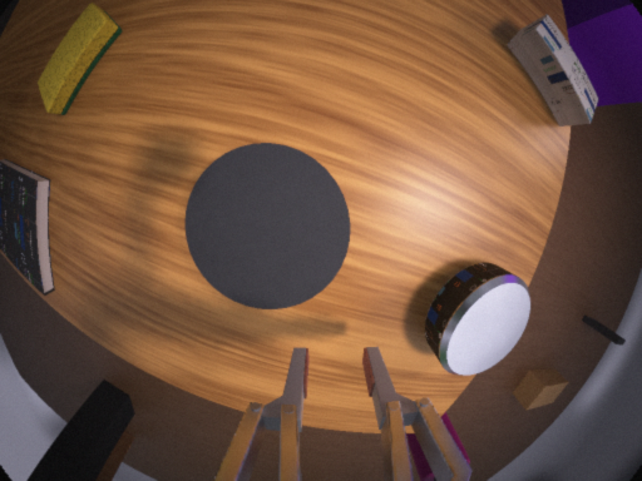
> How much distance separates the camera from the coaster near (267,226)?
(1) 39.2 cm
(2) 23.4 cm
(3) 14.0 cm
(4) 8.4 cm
(3)
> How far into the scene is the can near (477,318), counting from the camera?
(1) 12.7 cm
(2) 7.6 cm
(1)
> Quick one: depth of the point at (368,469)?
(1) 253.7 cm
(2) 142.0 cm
(2)
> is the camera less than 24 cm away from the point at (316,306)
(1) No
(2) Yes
(2)
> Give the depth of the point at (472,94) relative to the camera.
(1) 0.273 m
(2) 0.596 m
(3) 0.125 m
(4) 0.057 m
(3)
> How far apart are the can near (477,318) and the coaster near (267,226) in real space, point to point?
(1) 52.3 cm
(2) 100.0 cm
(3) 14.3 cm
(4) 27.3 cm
(3)
